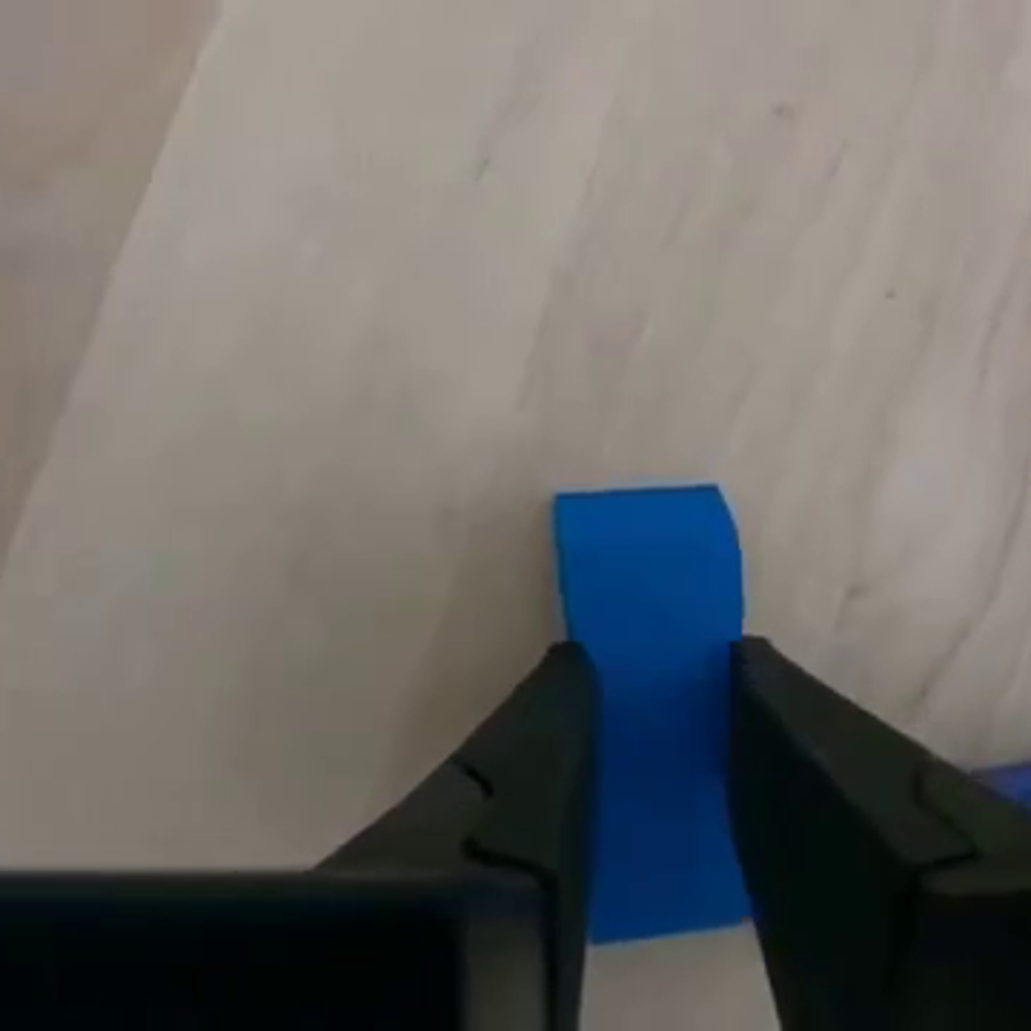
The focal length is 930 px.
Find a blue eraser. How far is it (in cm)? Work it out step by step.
Pixel: (651, 559)
Endpoints: (642, 490), (681, 932)
Apparent span = √((681 - 642)² + (932 - 490)²) = 444 px
Real span ≈ 4.6 cm
Distance = focal length · real span / apparent span = 930 · 4.6 / 444 = 9.6 cm
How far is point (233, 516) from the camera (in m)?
0.09
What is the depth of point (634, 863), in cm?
9.6
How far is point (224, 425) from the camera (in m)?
0.09
